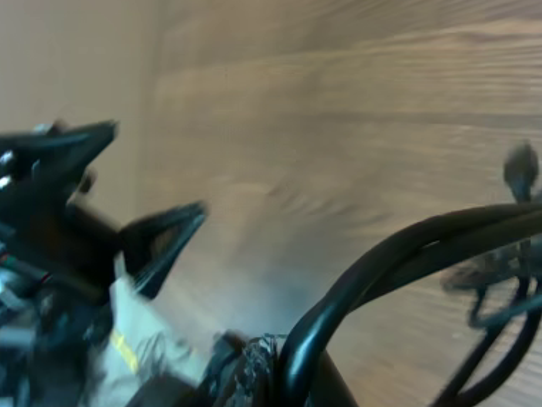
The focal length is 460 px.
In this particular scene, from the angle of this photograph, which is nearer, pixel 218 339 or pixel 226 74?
pixel 218 339

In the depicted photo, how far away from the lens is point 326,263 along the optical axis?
0.478 metres

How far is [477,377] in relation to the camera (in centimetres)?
33.4

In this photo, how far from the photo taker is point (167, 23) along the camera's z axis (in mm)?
909

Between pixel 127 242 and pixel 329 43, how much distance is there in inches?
12.05

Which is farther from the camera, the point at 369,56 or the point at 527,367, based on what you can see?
the point at 369,56

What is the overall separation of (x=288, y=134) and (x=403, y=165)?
0.596 ft

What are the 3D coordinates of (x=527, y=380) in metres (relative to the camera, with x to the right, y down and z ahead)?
(0.175, 0.121, 0.305)

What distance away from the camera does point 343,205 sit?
0.465m

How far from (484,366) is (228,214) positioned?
399 mm

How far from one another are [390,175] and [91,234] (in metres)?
0.254

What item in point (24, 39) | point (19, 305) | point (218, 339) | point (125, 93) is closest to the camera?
point (19, 305)

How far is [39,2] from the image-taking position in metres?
0.813

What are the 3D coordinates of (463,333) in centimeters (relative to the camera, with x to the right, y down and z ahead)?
(14.8, 10.0, 34.7)

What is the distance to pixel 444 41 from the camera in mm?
381

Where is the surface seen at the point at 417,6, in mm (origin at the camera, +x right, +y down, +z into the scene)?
(134, -179, 408)

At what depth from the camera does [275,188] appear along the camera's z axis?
56.4 centimetres

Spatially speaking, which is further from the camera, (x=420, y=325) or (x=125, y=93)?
(x=125, y=93)

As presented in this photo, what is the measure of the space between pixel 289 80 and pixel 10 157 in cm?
35.2

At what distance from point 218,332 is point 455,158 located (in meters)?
0.417

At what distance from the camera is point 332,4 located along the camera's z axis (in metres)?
0.504

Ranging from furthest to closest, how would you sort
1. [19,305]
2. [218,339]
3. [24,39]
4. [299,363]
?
[24,39] > [218,339] > [19,305] > [299,363]

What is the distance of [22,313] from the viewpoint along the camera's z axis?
0.305m
